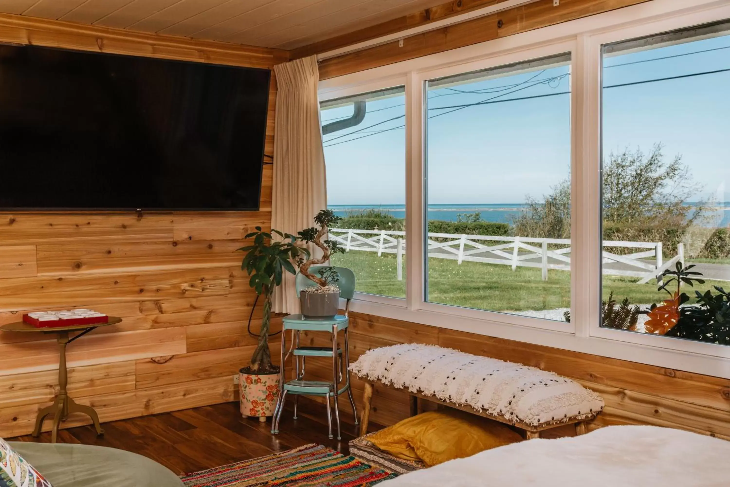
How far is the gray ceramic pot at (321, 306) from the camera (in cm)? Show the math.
Opposite edges: (300, 304), (338, 304)
True size ~ 22.6 cm
Size in pixels = 338 - 300 = 38 px
Focal length ~ 690 px
Depth = focal length * true size / size in pixels = 690 * 22.6 / 38 = 410.4 cm
